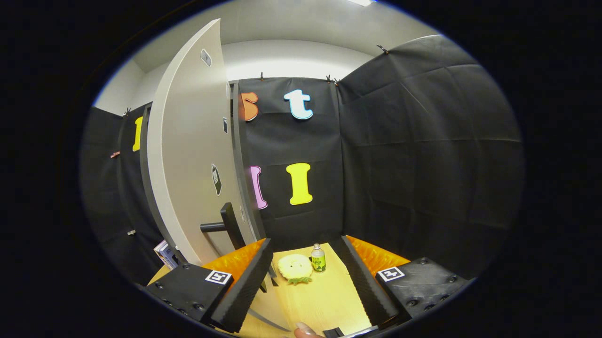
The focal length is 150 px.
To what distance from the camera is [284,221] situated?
1082 mm

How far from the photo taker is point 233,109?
410 mm

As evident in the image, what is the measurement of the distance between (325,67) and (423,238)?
1646 millimetres

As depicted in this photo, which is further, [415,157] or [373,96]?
[373,96]

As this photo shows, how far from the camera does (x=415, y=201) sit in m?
0.655

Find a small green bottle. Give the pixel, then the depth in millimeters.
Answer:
(319,258), 641 millimeters

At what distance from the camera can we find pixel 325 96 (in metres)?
1.077

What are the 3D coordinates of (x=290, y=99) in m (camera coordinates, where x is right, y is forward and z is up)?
(-0.107, 1.003, 0.636)

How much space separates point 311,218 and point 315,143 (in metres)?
0.648

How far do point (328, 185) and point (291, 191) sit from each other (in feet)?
0.955

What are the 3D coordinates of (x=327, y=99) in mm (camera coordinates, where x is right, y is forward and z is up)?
(176, 1083, 690)

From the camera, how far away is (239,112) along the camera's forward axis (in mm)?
453

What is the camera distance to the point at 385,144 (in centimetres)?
79.9

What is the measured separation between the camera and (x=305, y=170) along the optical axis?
1.093m

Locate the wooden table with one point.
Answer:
(324, 300)

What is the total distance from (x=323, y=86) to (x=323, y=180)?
0.889 metres

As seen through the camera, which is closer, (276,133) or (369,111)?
(369,111)

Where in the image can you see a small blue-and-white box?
(164, 253)

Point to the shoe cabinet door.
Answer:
(188, 154)

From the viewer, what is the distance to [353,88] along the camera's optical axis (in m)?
0.915
